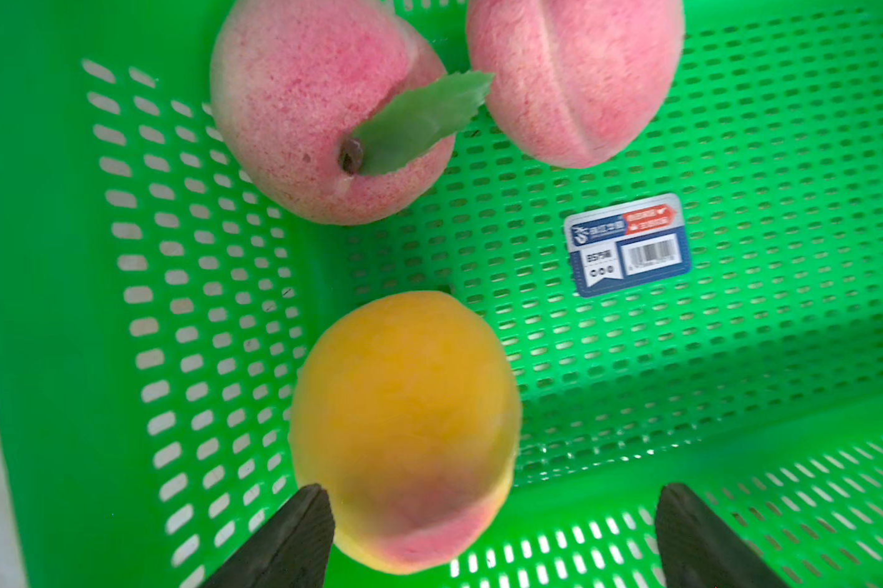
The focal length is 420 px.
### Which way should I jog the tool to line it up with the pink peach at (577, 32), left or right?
Right.

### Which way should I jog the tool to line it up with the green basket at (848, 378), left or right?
Right.

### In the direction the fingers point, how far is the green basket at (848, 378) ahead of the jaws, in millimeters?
Approximately 93 millimeters.

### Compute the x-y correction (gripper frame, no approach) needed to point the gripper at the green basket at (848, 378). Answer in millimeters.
170 millimeters to the right / 41 millimeters down.

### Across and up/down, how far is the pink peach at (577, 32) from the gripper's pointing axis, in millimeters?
25 millimeters to the right / 92 millimeters up.

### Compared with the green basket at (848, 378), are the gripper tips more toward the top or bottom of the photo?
Bottom.

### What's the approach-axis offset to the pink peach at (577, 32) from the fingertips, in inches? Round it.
Approximately 3 inches.

